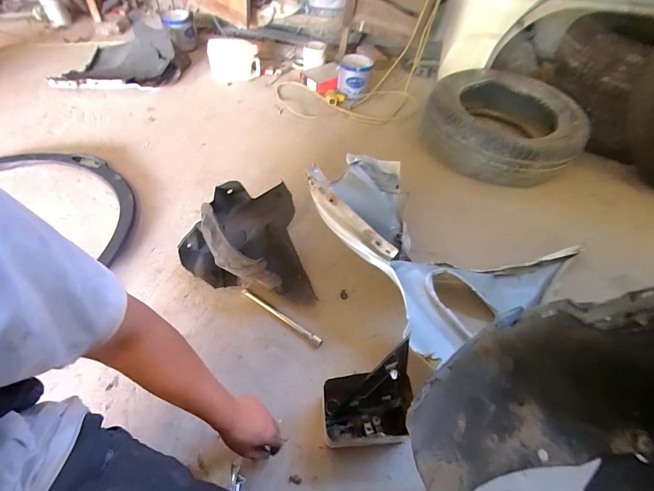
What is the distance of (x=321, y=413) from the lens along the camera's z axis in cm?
65.4

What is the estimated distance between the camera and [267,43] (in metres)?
1.869

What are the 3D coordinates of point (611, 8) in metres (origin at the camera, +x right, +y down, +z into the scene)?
(1.214, -1.012, 1.333)

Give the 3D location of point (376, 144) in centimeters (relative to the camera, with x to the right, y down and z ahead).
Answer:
(21.3, -43.0, 133.2)

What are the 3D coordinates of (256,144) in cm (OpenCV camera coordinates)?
(-29.5, -42.5, 131.1)

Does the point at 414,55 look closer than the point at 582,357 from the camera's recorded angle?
No

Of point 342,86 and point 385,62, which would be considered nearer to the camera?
point 342,86

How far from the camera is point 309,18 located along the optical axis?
1.658 metres

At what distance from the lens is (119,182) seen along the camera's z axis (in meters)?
1.029

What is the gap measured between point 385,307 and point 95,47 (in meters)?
1.915

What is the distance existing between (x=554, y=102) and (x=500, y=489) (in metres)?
1.390

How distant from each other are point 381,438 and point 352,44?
6.913 feet

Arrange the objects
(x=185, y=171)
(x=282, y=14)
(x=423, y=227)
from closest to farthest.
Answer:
(x=185, y=171), (x=423, y=227), (x=282, y=14)

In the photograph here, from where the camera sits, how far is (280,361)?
0.721 m

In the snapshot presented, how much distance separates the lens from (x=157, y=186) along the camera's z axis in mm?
1062

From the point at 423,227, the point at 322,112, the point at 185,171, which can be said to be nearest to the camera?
the point at 185,171

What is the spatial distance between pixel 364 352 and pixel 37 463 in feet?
1.851

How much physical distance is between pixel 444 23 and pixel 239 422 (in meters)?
2.282

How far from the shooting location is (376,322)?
78.5cm

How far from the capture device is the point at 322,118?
1.414m

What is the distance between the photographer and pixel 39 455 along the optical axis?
1.060ft

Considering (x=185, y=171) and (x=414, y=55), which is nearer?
(x=185, y=171)

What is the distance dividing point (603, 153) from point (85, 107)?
216.2 cm
